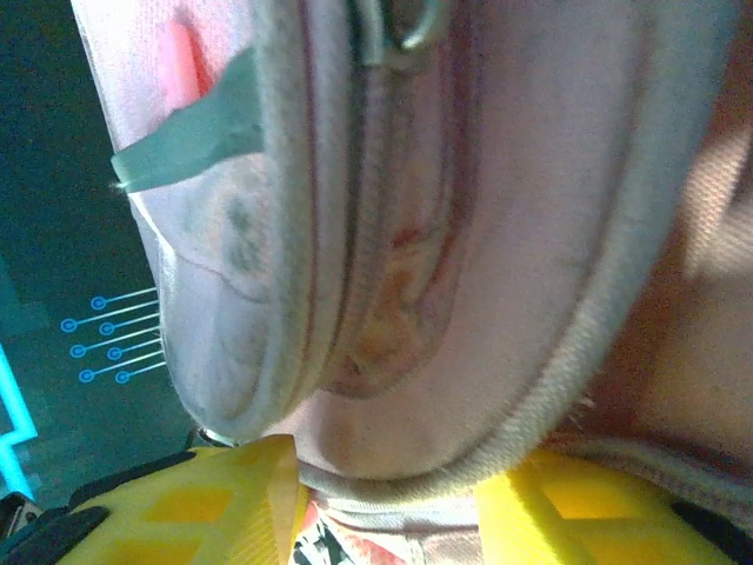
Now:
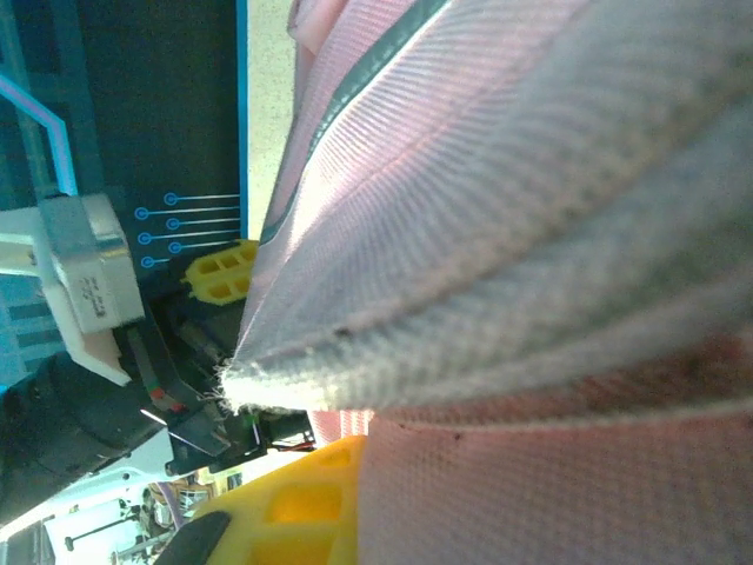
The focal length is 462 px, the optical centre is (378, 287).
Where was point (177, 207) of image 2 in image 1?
[106, 311]
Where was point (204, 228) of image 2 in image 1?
[143, 327]
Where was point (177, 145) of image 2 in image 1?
[94, 246]
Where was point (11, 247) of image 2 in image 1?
out of view
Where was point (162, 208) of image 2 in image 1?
[91, 315]
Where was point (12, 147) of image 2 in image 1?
out of view
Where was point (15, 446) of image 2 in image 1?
out of view
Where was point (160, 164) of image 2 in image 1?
[79, 269]
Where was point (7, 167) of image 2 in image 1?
out of view
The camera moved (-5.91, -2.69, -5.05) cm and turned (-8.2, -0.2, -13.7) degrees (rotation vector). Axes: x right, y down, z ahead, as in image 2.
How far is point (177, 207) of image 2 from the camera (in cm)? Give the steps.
Match in image 1: (106, 311)
Lens distortion: small
Without the rotation = (106, 311) rotated by (8.2, 0.2, 13.7) degrees = (115, 180)
Disparity in x = 115 − 177 = -62 px
Pixels from centre = 115 − 378 = -263 px
Depth = (focal length × move right − pixels from centre × move ahead) / disparity = (462 × (-5.91) − (-263) × (-5.05)) / (-62) = (-2730.42 − 1328.15) / (-62) = -4058.57 / (-62) = 65.5 cm
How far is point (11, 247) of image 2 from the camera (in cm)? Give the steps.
Match in image 1: out of view, so can't triangulate
Estimated depth ≈ 16.8 cm
